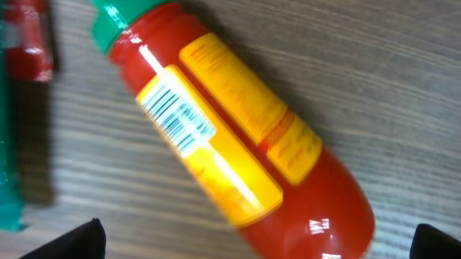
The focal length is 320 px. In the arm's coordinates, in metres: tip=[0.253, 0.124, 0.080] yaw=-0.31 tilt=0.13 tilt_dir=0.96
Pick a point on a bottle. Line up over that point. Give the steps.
Bottle: pixel (285, 192)
Where the gripper would land: (254, 185)
Gap right in the image: about 0.013 m
Gap up in the image: about -0.003 m
Image right, in the arm's axes = (cos(yaw), sin(yaw)) = (cos(-0.31), sin(-0.31)) = (0.952, -0.305)
Image up, in the arm's axes = (-sin(yaw), cos(yaw)) = (0.305, 0.952)
Move = gap right * image right + gap up * image up = 0.013 * (0.952, -0.305) + (-0.003) * (0.305, 0.952) = (0.011, -0.007) m
Target = tip + move = (0.253, 0.124) + (0.011, -0.007) = (0.264, 0.117) m
Length of the move = sqrt(0.011^2 + (-0.007)^2) = 0.013 m
Lined up to begin with (within 0.02 m)? 0.013 < 0.02, so yes
